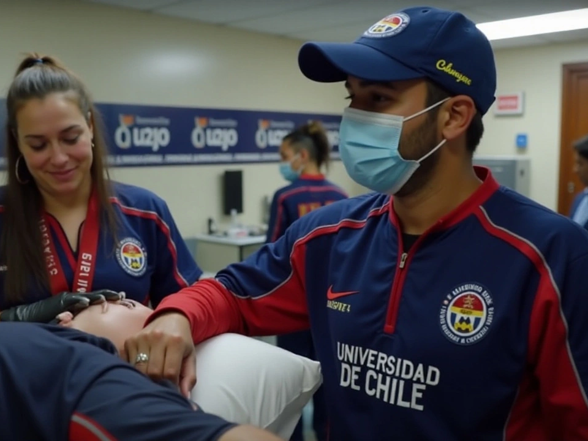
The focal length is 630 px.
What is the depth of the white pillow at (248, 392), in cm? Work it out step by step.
Opposite edges: (196, 347), (318, 387)
Actual span ≈ 25.4 cm
Span in pixels = √((318 − 196)² + (387 − 347)²) = 128 px
Distance = focal length × actual span ÷ span in pixels = 630 × 25.4 ÷ 128 = 125.0 cm
